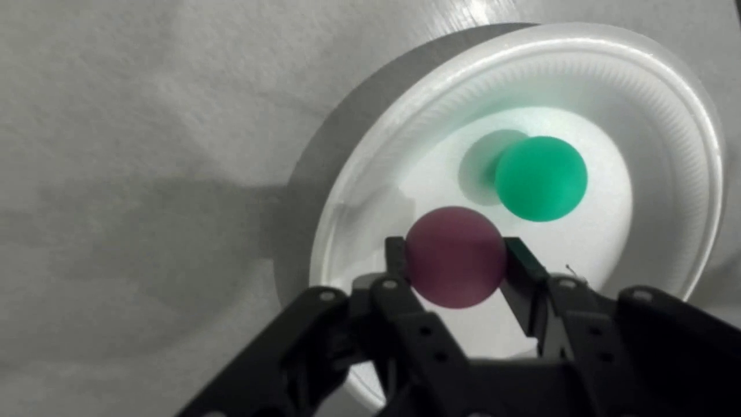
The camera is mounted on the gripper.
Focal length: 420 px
<question>Could a parallel gripper set to 1.6 centimetres close around the teal-green ball at <541, 179>?
A. No
B. Yes</question>
<answer>A</answer>
<question>Depth to the teal-green ball at <541, 179>, please.
A. 27 centimetres
B. 18 centimetres</question>
<answer>B</answer>
<question>How far is the plate from me, looking through this camera?
A. 12 centimetres
B. 22 centimetres</question>
<answer>B</answer>
<question>Compute the depth of the purple ball at <454, 272> in camera coordinates.
A. 7 centimetres
B. 15 centimetres</question>
<answer>B</answer>
